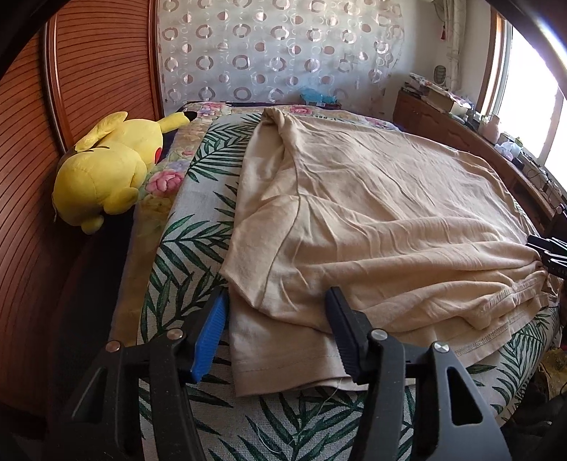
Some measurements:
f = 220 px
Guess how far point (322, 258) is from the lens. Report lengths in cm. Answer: Its depth is about 12.9 centimeters.
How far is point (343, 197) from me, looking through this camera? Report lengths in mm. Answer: Depth: 174 millimeters.
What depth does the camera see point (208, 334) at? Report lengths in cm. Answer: About 7.7 centimeters.
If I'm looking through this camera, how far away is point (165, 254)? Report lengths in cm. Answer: Roughly 13.5 centimeters.
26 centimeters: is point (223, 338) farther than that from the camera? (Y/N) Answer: N.
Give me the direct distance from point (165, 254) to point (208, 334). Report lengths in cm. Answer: Roughly 8.0 centimeters.
